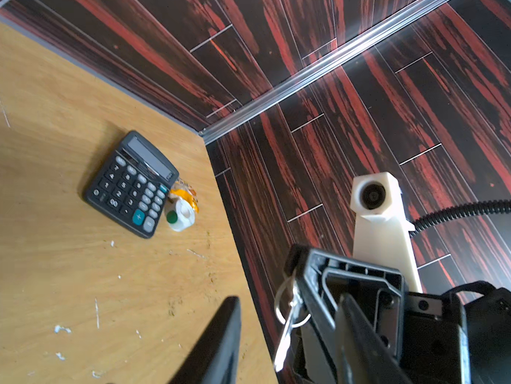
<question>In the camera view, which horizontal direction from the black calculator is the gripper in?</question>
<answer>right</answer>
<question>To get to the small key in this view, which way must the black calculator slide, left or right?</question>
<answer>right</answer>
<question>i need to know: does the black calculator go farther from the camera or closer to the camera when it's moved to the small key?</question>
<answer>closer</answer>
